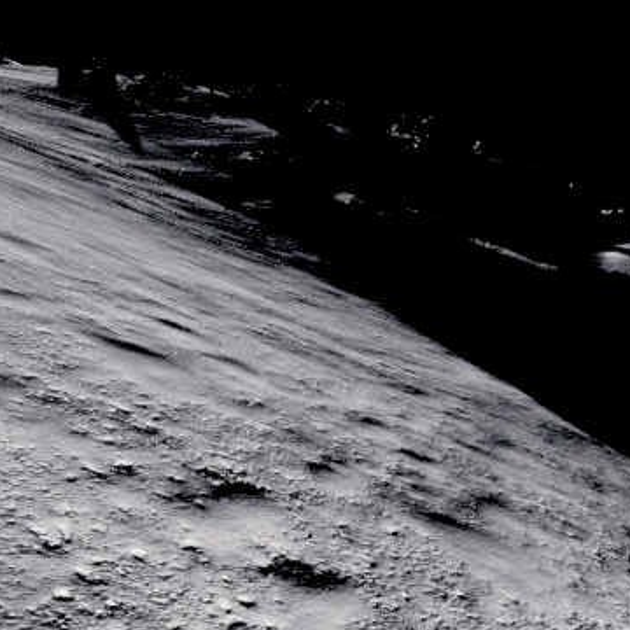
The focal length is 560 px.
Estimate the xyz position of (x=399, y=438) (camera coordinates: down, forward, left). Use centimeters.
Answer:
(183, 791, -125)

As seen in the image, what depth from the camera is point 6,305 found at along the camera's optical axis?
251 inches

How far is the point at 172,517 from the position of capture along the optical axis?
356 centimetres

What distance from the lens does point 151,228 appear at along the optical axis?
1795 cm

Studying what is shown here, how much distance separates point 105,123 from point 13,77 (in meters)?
15.0

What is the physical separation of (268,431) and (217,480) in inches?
63.2

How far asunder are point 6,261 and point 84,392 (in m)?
3.99

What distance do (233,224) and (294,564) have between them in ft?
70.3

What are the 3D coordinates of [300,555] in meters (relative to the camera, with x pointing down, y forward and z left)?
(1.70, 3.72, 0.10)

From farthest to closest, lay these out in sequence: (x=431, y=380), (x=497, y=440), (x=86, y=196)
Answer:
(x=86, y=196)
(x=431, y=380)
(x=497, y=440)

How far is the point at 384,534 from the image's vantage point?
459 centimetres

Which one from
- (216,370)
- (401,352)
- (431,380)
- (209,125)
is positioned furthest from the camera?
(209,125)

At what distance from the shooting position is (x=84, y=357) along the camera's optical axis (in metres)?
5.83

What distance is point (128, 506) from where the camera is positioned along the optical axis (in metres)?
3.49

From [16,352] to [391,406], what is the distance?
6151 mm

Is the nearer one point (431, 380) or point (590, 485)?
point (590, 485)

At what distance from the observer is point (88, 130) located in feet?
109

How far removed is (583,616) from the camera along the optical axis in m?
4.53

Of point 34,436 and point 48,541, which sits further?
point 34,436

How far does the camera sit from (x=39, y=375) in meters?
4.95

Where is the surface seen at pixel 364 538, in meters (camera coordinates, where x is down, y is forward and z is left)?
(1.86, 4.38, -0.42)

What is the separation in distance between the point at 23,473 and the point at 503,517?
5.23m
